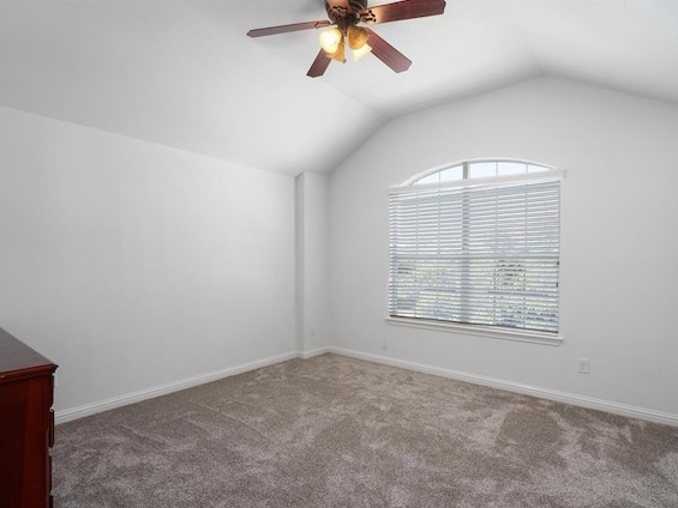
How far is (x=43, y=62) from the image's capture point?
96.6 inches

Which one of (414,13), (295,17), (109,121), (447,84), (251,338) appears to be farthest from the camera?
(251,338)

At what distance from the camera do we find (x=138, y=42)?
253 cm

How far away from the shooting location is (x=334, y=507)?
197 centimetres

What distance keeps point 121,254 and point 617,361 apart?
4.14 metres

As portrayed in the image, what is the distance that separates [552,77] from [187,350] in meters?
4.13

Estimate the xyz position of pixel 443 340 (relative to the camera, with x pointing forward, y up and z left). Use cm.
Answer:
(415, -91, -109)

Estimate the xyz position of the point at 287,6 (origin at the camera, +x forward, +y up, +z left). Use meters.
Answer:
(2.43, 1.54, 0.32)

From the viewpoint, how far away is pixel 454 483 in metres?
2.20

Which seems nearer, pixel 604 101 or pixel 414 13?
pixel 414 13

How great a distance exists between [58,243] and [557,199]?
409cm

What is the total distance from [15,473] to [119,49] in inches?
96.3

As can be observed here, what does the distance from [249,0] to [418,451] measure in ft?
9.80

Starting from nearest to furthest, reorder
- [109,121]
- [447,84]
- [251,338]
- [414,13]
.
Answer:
1. [414,13]
2. [109,121]
3. [447,84]
4. [251,338]

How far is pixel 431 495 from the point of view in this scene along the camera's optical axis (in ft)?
6.85

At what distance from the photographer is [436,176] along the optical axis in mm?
4322

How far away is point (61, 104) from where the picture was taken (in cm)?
278

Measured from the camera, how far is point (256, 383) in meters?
3.80

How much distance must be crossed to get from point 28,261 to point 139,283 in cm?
82

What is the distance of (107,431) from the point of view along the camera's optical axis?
8.93ft

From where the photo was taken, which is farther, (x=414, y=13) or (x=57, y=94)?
(x=57, y=94)

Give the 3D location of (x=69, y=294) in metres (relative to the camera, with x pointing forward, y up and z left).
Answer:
(2.94, -0.31, 2.06)

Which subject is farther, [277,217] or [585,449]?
[277,217]
